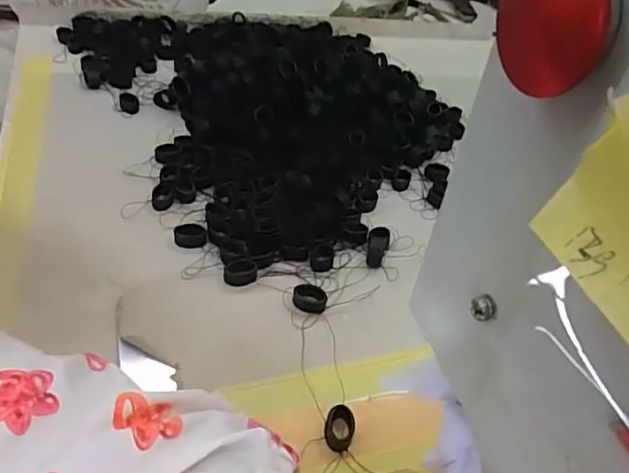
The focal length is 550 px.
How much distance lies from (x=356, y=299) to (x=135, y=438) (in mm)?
175

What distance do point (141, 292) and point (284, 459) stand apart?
0.16 m

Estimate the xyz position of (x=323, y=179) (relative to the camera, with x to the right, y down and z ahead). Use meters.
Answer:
(0.007, -0.044, 0.425)

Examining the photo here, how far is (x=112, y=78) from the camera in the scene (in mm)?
523

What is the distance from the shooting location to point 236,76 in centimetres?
47.7

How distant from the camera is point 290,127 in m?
0.46

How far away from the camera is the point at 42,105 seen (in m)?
0.50

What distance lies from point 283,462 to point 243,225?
7.66 inches

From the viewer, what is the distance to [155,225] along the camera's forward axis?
0.38m

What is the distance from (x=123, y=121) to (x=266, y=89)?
12.5cm

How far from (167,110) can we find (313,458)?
1.106 feet

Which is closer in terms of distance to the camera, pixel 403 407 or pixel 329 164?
pixel 403 407

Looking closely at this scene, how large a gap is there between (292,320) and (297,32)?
0.42 metres

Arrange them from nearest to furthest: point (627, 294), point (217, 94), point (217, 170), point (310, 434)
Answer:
point (627, 294) < point (310, 434) < point (217, 170) < point (217, 94)

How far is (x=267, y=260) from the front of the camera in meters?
0.36

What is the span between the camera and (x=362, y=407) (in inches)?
11.69

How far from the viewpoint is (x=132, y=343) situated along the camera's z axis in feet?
1.01

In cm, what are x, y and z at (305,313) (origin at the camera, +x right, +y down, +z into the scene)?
(-0.6, 4.7, 33.9)

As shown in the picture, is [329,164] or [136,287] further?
[329,164]

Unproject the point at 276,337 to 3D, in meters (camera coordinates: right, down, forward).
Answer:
(-0.022, 0.058, 0.323)

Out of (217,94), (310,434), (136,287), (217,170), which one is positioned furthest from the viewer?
(217,94)

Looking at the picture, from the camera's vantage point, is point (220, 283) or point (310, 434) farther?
point (220, 283)

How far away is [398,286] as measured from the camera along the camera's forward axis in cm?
36.8
